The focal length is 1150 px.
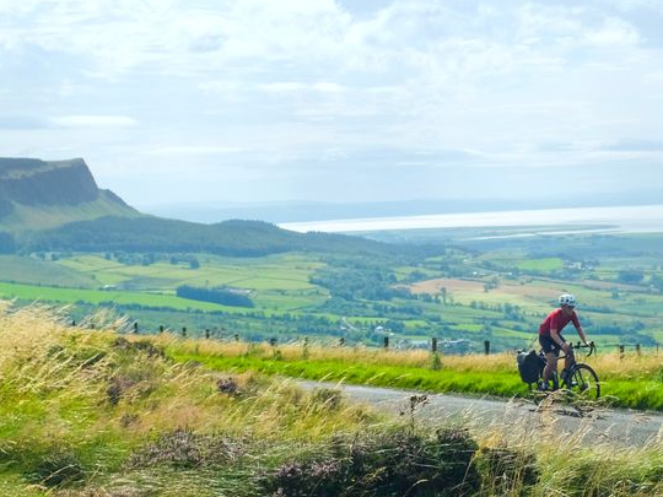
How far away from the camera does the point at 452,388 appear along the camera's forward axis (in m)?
29.2

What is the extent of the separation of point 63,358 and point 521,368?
9290mm

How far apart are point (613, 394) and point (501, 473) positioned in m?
14.0

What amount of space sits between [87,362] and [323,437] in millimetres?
8425

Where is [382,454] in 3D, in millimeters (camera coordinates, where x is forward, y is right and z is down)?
(10852, 489, 1911)

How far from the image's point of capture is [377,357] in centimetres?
3744

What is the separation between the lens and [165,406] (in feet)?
51.8

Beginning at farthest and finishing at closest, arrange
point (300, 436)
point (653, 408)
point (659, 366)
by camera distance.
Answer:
point (659, 366) → point (653, 408) → point (300, 436)

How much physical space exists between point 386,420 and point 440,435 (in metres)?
3.59

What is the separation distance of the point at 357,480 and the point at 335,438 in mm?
1121

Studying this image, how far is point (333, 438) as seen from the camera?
1169cm

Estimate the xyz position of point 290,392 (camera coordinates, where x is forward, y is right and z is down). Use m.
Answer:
(19.69, -0.65, 2.39)

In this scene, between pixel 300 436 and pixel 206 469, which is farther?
pixel 300 436

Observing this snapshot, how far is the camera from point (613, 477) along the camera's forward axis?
10514mm

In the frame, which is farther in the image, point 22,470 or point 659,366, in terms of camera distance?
point 659,366

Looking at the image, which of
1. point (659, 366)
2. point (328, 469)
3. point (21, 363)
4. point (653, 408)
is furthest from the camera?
point (659, 366)

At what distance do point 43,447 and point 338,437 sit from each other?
2.89m

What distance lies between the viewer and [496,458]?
10.8m

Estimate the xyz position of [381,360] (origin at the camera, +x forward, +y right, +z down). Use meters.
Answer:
(36.70, 1.61, 3.52)

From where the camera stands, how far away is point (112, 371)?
19.7m

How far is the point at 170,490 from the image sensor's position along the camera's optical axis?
9724 millimetres

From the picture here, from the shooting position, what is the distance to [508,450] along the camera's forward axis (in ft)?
35.9

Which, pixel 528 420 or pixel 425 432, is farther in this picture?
pixel 528 420
